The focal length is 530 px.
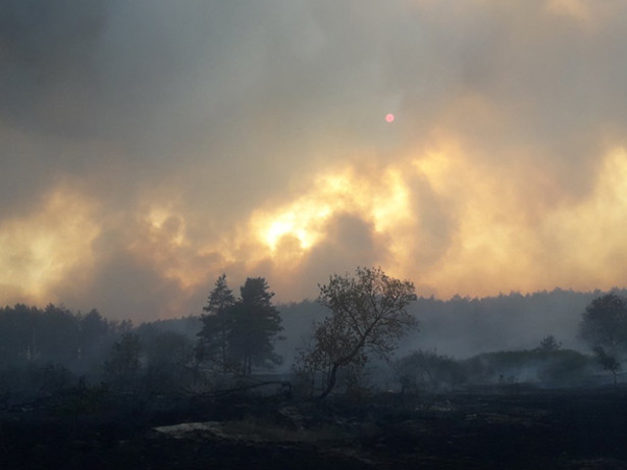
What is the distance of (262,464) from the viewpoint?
21.3 meters

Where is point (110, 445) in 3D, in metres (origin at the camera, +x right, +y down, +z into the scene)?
(-9.26, 9.62, 23.81)

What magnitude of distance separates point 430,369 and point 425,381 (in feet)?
10.6

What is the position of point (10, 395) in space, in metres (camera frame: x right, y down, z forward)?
(-22.32, 11.86, 38.33)

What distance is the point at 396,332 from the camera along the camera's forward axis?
35.9 metres

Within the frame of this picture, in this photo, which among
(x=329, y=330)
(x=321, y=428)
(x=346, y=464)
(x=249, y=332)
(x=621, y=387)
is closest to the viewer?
(x=346, y=464)

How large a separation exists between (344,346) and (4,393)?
1087 inches

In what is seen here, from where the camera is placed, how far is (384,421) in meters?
32.9

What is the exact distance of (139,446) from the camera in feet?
77.8

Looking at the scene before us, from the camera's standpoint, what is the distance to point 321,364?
3684cm

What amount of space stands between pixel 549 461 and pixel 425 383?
47.5 meters

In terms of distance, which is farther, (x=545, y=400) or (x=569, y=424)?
(x=545, y=400)

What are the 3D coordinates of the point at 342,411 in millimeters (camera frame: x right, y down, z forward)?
(1868, 11753, 34974)

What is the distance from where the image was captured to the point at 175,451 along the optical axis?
75.4 ft

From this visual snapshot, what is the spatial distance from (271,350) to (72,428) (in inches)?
2053

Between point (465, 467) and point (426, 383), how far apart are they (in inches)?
1993

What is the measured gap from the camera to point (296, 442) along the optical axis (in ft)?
86.0

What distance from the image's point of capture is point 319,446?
25694 millimetres

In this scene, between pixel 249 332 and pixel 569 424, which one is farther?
pixel 249 332

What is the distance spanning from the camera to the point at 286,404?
34893 mm

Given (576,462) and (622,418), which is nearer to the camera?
(576,462)

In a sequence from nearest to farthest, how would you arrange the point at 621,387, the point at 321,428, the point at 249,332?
1. the point at 321,428
2. the point at 621,387
3. the point at 249,332

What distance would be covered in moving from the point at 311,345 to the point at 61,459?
69.0 ft
